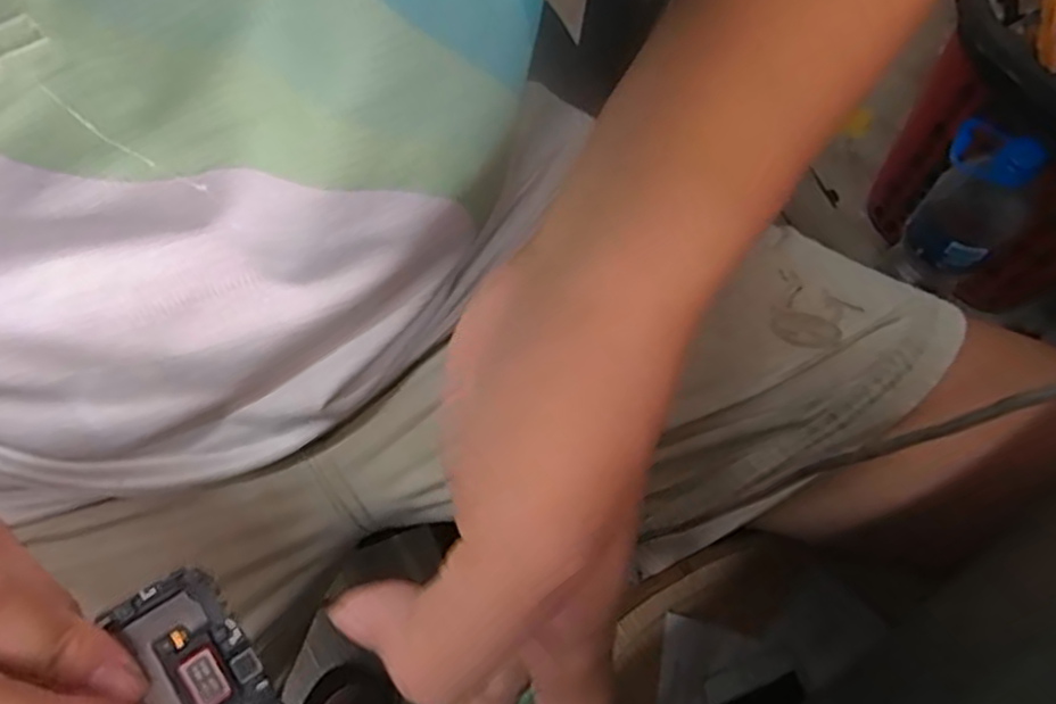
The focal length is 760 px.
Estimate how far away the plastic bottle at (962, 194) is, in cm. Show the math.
Edge pixels: (1013, 135), (927, 289)
True span ≈ 16.4 cm
Apparent span = √((1013 − 927)² + (289 − 135)²) = 176 px
Depth = focal length × true span / apparent span = 760 × 16.4 / 176 = 70.8 cm
